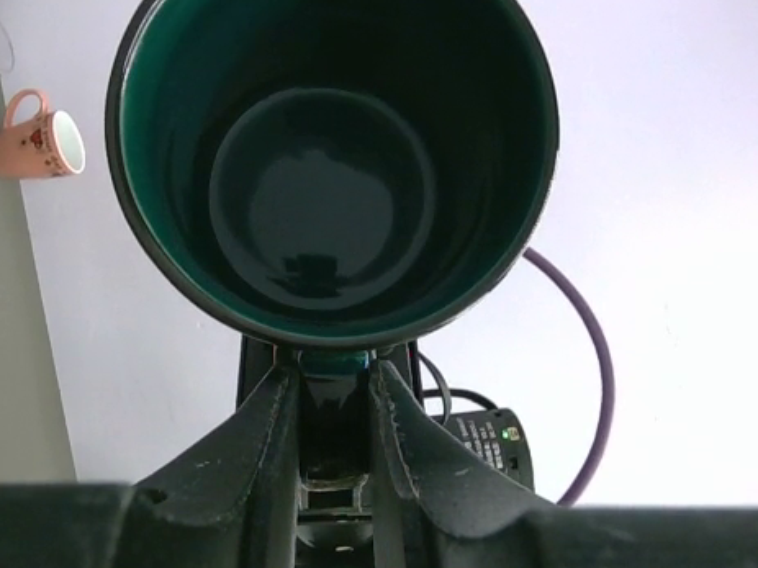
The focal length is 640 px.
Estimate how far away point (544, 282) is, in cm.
76.4
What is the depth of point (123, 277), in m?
0.809
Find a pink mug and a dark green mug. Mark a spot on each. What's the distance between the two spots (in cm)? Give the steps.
Pink mug: at (38, 148), depth ≈ 68.1 cm
Dark green mug: at (333, 103), depth ≈ 16.1 cm
Offset in the image plane ≈ 33.1 cm
Depth offset = 68.1 − 16.1 = 52.0 cm
Total distance = √(offset in the image plane² + depth offset²) = √(33.1² + 52.0²) = 61.6 cm
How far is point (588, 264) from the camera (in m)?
0.758
